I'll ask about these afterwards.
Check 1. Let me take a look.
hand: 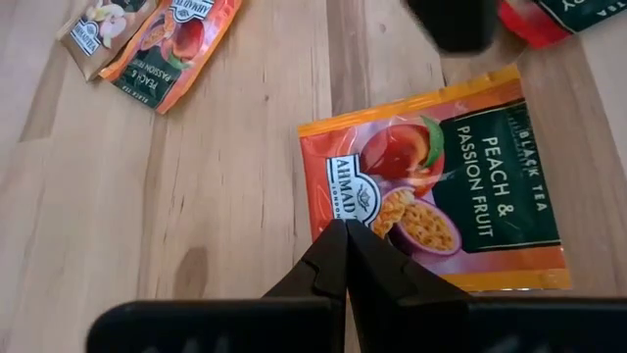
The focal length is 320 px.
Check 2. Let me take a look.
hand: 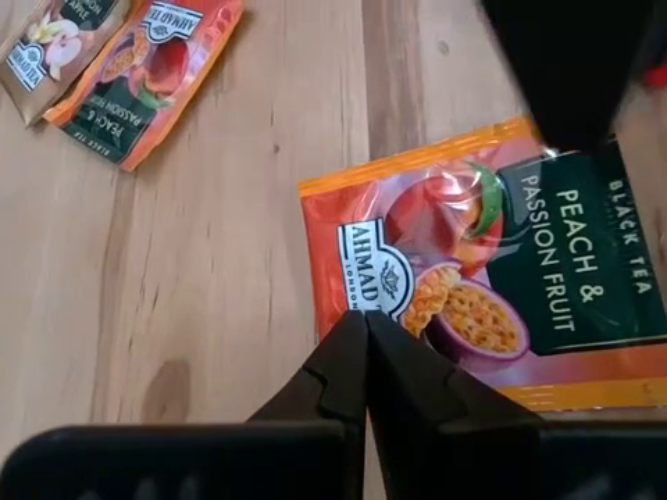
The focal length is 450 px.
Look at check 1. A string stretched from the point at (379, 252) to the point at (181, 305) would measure two inches.
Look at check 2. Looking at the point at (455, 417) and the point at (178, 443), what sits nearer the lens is the point at (178, 443).
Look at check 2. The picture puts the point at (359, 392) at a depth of three inches.
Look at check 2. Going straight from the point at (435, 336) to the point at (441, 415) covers two inches.
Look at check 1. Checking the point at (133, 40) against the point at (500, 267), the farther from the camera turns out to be the point at (133, 40).
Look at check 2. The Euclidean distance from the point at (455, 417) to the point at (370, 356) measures one inch.
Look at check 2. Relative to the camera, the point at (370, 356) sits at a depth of three inches.
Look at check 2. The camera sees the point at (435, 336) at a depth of four inches.
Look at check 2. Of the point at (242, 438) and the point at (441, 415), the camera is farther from the point at (441, 415).
